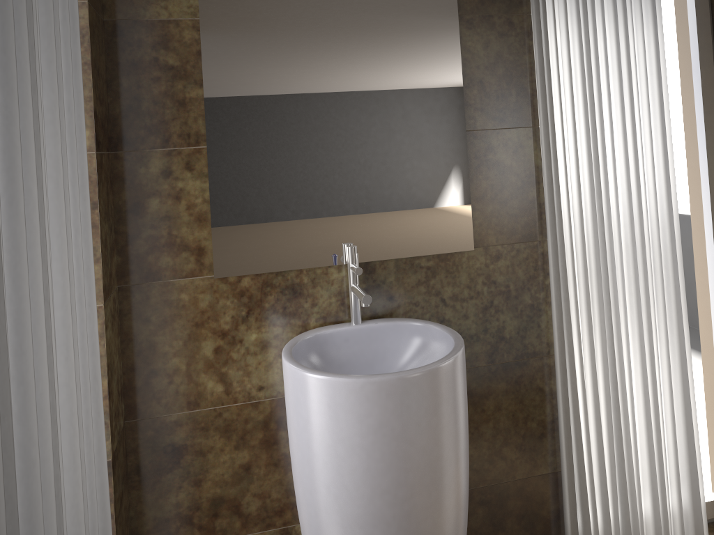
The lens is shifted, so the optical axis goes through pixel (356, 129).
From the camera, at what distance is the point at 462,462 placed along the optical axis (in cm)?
141

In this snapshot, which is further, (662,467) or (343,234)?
(662,467)

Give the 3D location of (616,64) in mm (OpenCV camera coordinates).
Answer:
(832, -207, 1931)

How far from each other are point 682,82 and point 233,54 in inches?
69.4

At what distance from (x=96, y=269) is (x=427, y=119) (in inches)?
38.6

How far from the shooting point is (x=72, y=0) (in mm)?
1065

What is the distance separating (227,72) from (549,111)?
38.7 inches

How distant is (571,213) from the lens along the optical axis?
190cm

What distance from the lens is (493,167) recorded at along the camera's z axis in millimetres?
1858

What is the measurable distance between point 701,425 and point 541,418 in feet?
5.08

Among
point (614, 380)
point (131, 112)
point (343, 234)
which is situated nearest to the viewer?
point (131, 112)

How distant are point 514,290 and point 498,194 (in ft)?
0.99

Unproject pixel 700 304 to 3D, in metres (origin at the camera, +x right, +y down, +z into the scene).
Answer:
(1.33, 0.68, 2.34)

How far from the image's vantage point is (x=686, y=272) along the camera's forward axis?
4274mm

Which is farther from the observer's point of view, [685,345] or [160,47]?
[685,345]

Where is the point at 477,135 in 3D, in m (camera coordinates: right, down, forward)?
(0.37, 0.02, 1.85)

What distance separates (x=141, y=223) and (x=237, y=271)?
0.95ft

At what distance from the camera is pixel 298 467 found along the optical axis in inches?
55.4

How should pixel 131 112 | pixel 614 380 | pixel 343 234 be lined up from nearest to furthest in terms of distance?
1. pixel 131 112
2. pixel 343 234
3. pixel 614 380

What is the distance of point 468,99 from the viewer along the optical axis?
72.8 inches

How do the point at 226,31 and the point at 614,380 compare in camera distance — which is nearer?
the point at 226,31

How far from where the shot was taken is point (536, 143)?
1.90 metres

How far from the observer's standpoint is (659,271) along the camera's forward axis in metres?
1.93
